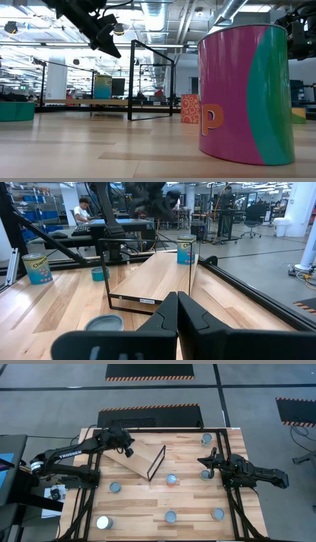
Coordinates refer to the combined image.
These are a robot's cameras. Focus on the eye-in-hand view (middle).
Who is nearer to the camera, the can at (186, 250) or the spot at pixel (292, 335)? the spot at pixel (292, 335)
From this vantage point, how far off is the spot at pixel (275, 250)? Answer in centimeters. about 349.2 cm
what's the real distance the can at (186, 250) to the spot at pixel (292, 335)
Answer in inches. about 22.3 in
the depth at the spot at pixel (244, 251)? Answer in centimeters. about 351.6 cm
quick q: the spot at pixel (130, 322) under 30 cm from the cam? no
